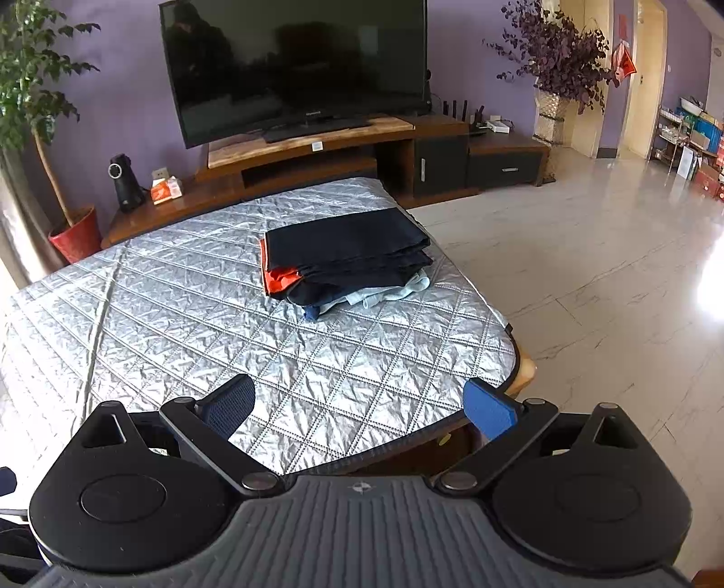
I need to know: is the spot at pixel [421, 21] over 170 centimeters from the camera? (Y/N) N
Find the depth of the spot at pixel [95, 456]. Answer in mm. Around 50 millimeters.
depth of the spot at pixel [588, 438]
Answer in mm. 62 millimeters or so.
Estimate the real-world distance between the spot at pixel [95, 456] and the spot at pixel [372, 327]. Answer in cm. About 39.6 centimeters.
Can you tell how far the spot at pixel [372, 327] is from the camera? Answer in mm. The depth is 440 millimeters.
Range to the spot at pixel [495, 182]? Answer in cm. 149.2 centimeters from the camera.
